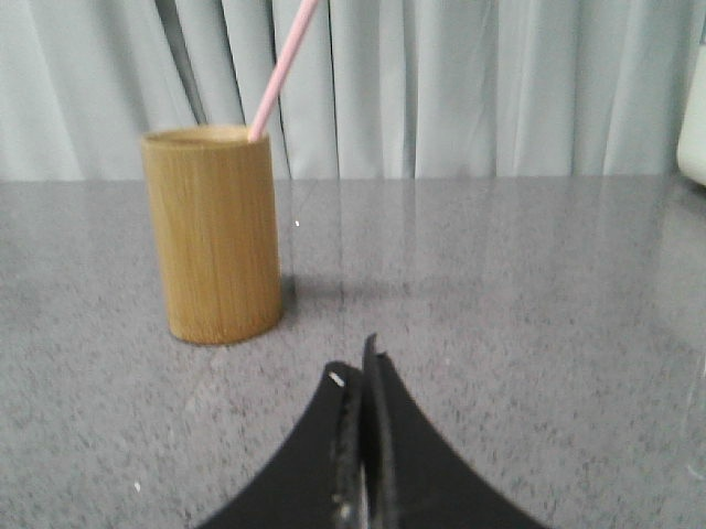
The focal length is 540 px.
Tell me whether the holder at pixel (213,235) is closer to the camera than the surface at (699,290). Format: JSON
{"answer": true}
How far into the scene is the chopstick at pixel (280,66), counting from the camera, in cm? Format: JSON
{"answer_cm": 32.2}
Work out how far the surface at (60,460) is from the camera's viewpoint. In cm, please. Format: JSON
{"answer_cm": 26.6}
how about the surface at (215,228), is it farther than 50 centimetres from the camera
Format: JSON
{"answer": false}
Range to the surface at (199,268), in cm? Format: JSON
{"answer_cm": 34.0}
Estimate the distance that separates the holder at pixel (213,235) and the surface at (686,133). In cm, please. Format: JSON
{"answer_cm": 56.7}
